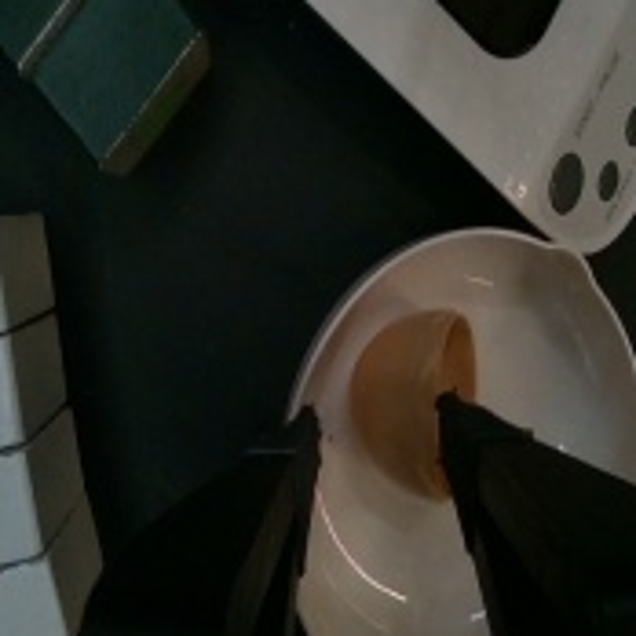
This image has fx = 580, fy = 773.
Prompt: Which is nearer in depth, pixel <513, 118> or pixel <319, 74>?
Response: pixel <513, 118>

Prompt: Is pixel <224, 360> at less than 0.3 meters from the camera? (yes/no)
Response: yes

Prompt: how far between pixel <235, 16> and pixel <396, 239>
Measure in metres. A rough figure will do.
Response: about 0.06 meters

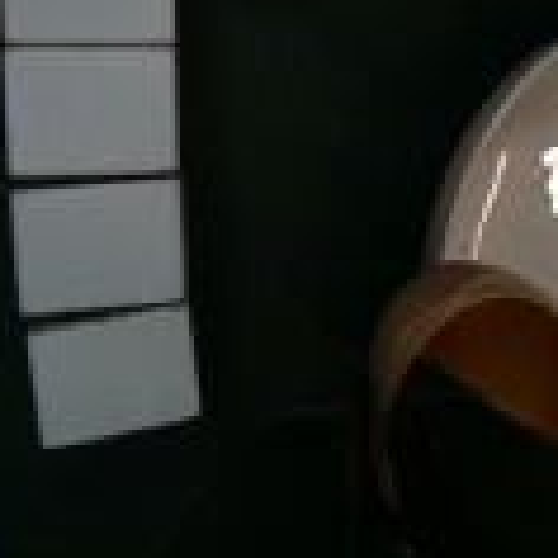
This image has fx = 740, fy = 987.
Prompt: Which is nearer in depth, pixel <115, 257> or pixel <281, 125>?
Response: pixel <115, 257>

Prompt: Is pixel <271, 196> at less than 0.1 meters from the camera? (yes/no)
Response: no

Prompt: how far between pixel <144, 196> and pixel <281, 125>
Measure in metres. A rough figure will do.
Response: about 0.05 meters

